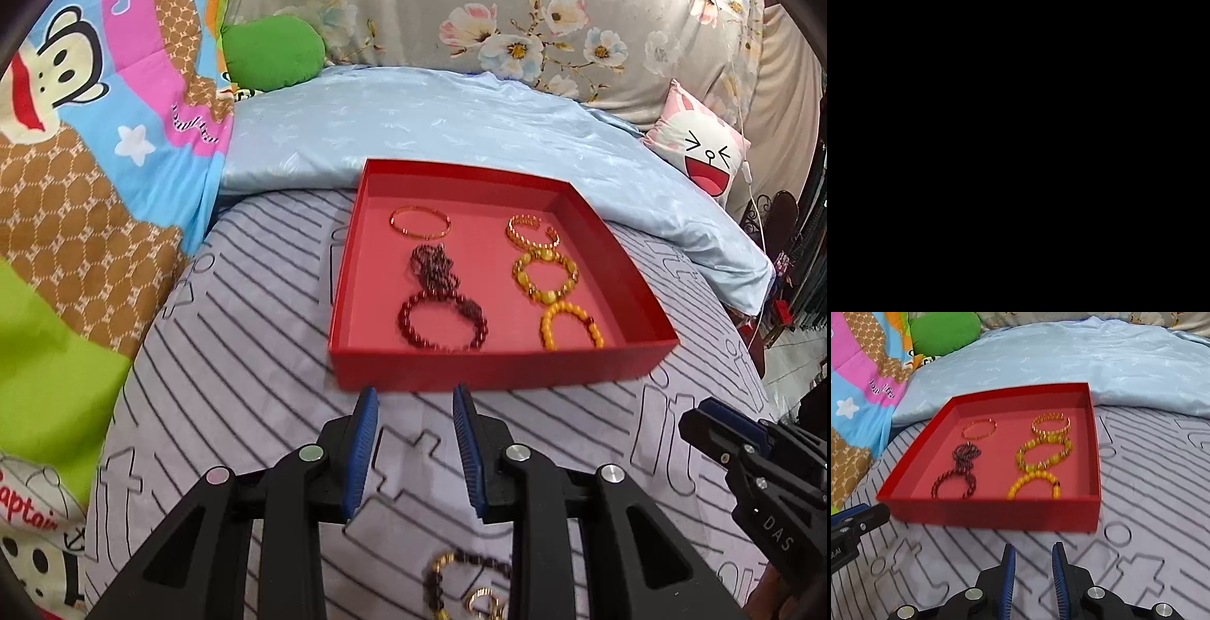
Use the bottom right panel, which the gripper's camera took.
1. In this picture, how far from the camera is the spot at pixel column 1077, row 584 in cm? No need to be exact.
8
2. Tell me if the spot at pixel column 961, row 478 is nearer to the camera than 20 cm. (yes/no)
no
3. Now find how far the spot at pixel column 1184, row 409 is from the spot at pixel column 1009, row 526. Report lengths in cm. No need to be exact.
34
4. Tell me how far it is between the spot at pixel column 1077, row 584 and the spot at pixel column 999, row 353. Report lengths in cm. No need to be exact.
68
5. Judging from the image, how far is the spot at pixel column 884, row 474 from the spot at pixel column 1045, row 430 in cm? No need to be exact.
28
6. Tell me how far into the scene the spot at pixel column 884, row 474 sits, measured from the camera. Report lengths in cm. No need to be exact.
34
